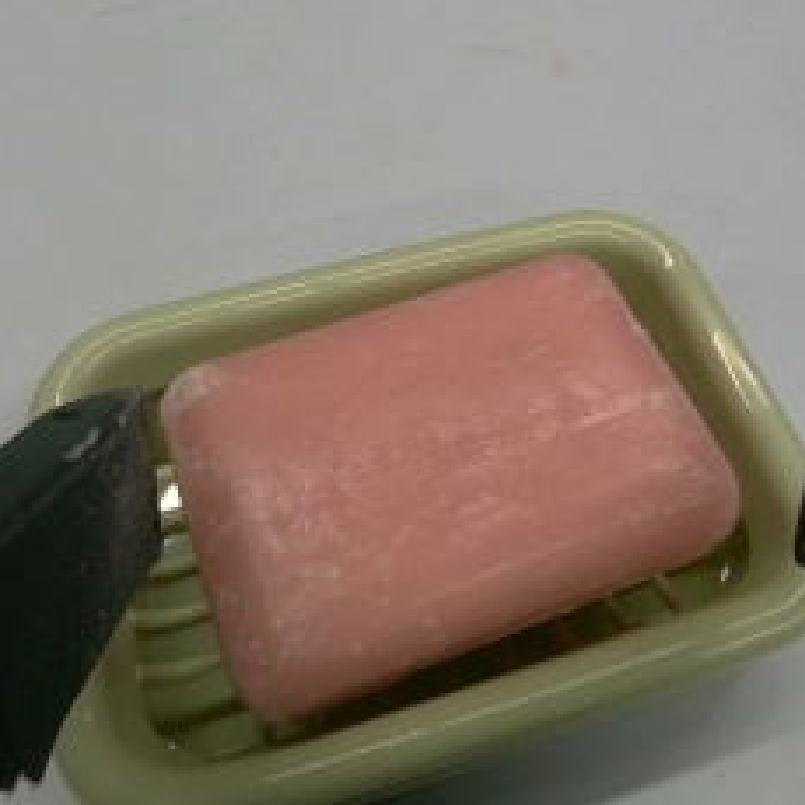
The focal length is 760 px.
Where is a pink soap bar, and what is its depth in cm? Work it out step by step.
Pixel: (449, 463)
Opposite edges: (201, 561), (669, 373)
Size in the image = √((669 − 201)² + (561 − 373)²) = 504 px
Real size ≈ 7.4 cm
Depth = focal length × real size / size in the image = 760 × 7.4 / 504 = 11.2 cm
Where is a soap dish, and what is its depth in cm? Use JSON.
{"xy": [162, 743], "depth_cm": 11.3}
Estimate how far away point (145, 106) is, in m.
0.206
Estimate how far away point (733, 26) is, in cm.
22.3
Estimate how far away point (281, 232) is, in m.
0.185
